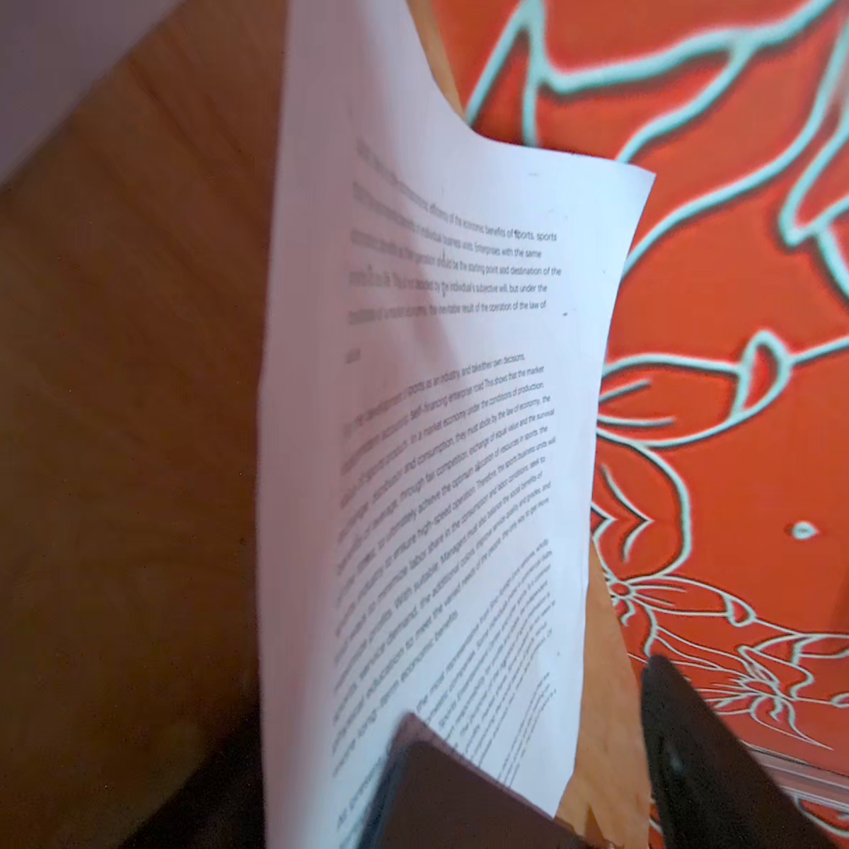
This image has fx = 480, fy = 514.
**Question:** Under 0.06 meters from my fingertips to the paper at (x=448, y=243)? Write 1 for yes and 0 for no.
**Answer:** 0

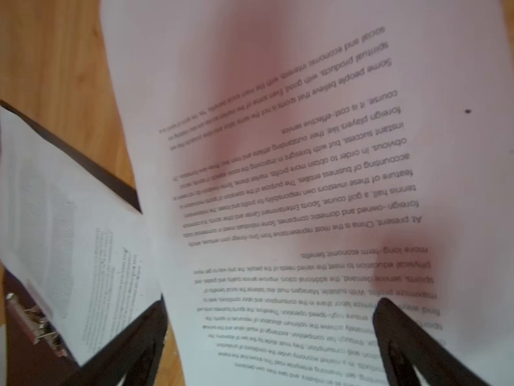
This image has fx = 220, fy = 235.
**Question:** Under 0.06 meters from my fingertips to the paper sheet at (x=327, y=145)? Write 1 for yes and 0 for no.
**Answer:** 0

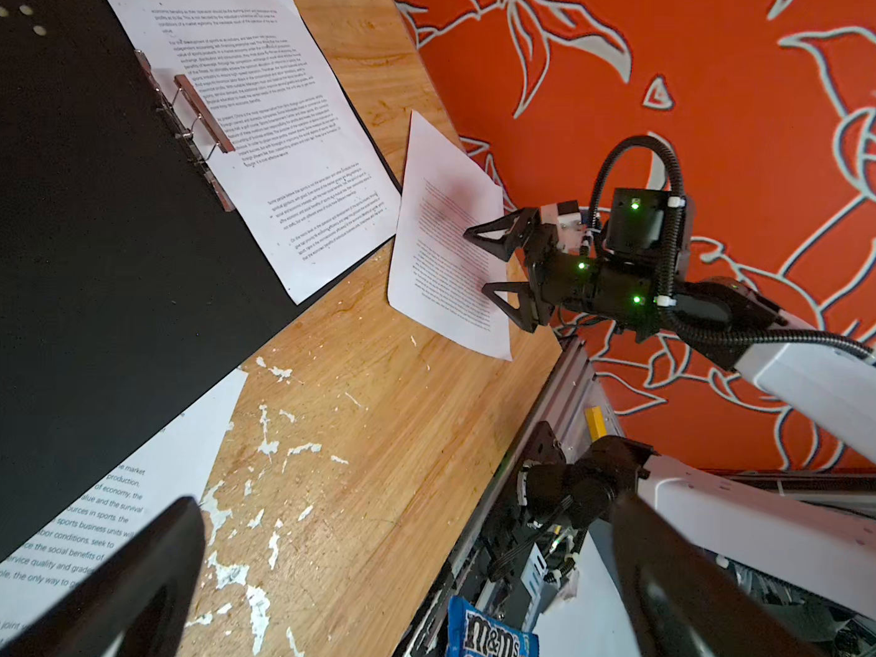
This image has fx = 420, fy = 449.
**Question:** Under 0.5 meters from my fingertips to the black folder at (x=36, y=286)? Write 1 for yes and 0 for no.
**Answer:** 1

